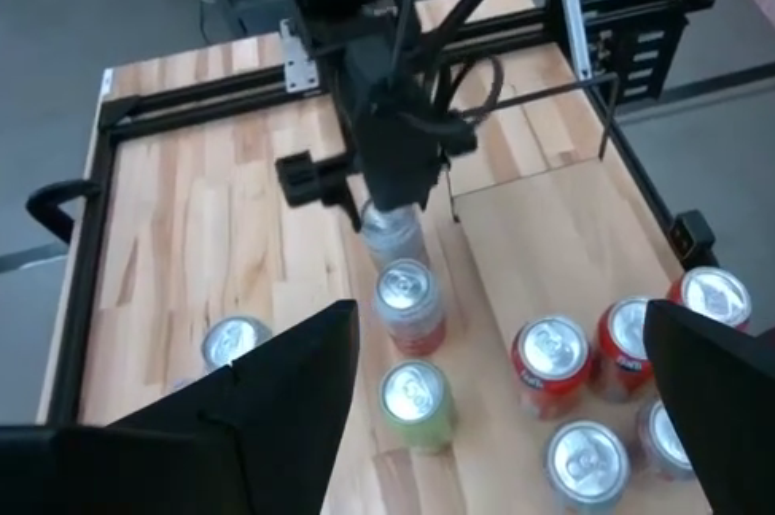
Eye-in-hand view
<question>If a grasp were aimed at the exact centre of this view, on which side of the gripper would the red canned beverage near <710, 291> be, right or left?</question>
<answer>Right.</answer>
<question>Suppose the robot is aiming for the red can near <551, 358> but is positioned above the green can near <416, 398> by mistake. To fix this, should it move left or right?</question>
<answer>Right.</answer>
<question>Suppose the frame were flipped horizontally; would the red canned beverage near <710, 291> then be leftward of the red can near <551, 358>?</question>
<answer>Yes.</answer>
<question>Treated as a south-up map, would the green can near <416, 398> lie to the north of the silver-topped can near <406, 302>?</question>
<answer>Yes.</answer>
